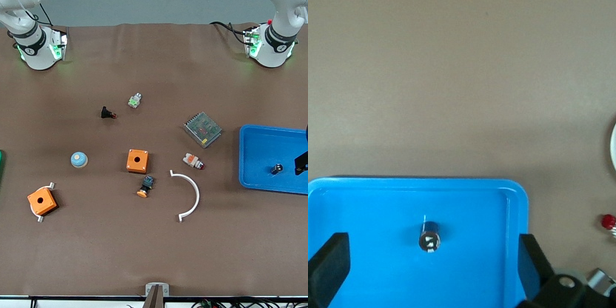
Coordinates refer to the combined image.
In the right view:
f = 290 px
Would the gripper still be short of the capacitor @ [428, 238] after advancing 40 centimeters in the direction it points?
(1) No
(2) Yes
1
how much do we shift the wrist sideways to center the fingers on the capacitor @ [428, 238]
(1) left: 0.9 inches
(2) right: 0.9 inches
1
